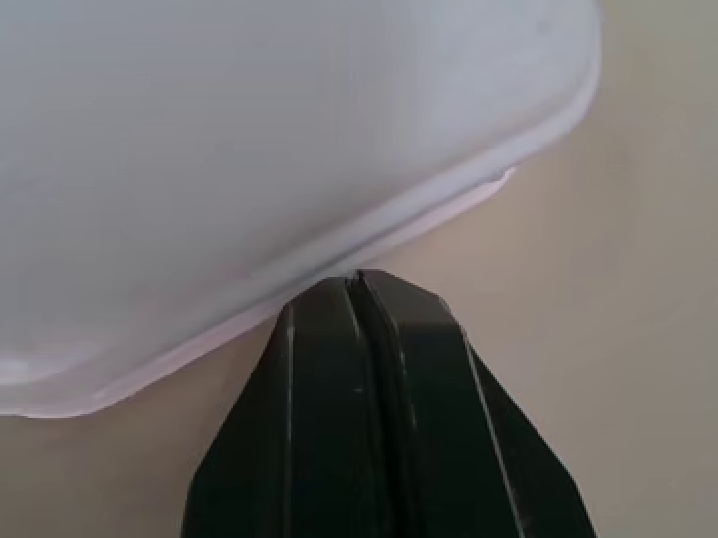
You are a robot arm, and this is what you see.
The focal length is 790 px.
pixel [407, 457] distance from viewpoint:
61 mm
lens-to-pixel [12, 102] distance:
84 mm
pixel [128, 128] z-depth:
85 mm
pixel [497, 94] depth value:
95 mm
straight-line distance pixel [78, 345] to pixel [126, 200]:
16 mm
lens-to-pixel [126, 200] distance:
83 mm
